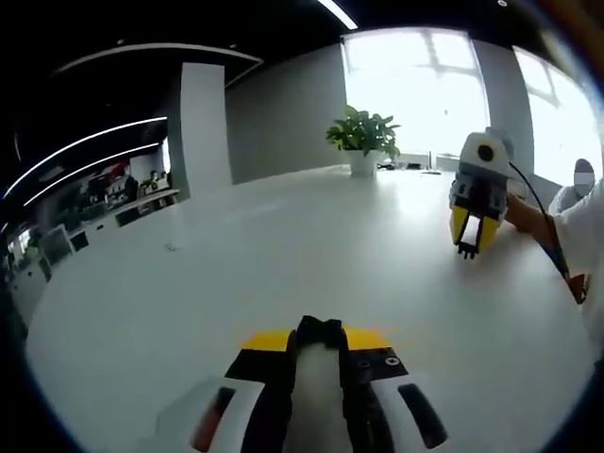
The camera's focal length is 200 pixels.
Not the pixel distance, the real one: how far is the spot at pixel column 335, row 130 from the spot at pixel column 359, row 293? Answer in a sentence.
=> The estimated distance from the spot at pixel column 359, row 293 to the spot at pixel column 335, row 130 is 95.8 centimetres.
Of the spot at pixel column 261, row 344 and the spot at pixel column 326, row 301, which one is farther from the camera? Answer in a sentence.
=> Between the spot at pixel column 261, row 344 and the spot at pixel column 326, row 301, the one that lies farther from the camera is the spot at pixel column 326, row 301.
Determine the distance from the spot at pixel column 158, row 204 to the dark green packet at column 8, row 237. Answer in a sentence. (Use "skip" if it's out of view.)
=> skip
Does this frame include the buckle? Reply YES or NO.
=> NO
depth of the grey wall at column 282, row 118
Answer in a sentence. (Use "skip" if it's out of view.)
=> The camera sees the grey wall at column 282, row 118 at a depth of 254.1 centimetres.
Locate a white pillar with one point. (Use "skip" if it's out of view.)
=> column 203, row 127
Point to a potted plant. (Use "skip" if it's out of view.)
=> column 362, row 136
